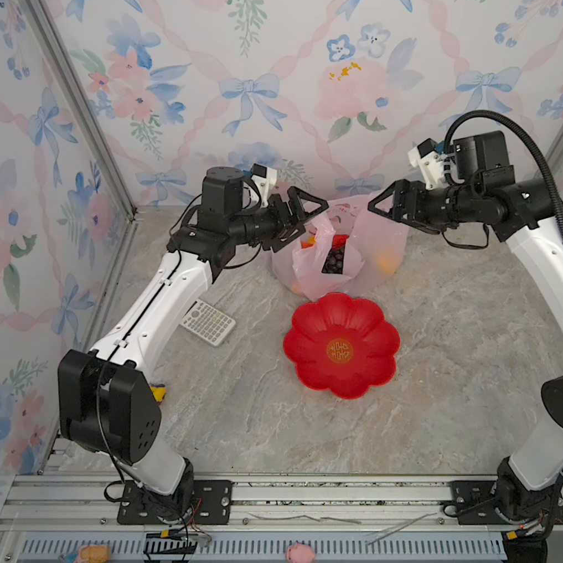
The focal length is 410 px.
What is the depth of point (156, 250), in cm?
114.3
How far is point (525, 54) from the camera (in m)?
0.933
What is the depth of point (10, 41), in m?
0.783
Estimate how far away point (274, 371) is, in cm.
92.3
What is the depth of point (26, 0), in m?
0.803
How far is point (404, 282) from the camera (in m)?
1.081
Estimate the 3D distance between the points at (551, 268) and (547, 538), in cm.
54.0
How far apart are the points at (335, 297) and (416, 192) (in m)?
0.418
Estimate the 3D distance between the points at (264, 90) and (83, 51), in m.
0.407
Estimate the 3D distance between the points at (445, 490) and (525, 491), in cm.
17.5
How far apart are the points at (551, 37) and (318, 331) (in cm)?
83.3
